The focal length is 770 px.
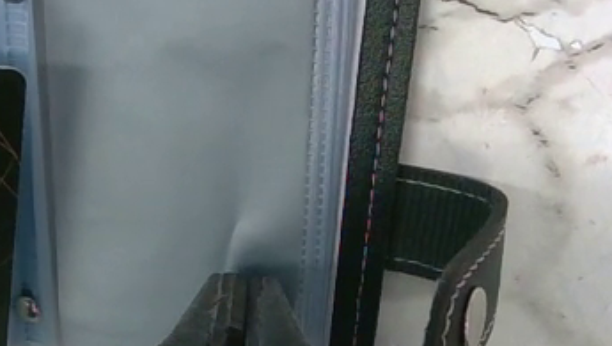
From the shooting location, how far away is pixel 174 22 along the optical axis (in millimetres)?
138

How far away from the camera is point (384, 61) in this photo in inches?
5.28

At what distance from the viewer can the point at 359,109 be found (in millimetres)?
136

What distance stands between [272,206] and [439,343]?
0.048m

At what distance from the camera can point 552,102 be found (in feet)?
0.440

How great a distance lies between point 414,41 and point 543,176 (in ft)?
0.110

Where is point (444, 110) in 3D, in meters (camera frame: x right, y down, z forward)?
(0.025, -0.011, 0.139)

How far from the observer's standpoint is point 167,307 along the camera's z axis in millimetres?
157

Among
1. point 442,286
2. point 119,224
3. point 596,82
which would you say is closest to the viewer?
point 442,286

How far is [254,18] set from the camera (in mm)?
134

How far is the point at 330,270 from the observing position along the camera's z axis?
0.478ft

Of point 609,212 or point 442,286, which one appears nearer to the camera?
point 442,286

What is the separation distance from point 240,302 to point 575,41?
71 mm

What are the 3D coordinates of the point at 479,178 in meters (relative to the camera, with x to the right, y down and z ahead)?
(0.031, 0.001, 0.141)

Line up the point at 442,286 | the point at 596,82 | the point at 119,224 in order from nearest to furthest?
1. the point at 442,286
2. the point at 596,82
3. the point at 119,224

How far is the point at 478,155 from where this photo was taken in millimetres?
140

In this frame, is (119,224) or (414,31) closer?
(414,31)

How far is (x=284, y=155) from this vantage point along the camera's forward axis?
14.1 cm

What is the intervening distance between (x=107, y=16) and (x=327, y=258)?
0.060m

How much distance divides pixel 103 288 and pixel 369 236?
0.191ft

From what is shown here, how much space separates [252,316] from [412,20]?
5.7 cm

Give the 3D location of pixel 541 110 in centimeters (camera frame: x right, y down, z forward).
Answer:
(4.1, -1.1, 13.5)

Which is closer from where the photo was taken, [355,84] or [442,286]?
[442,286]
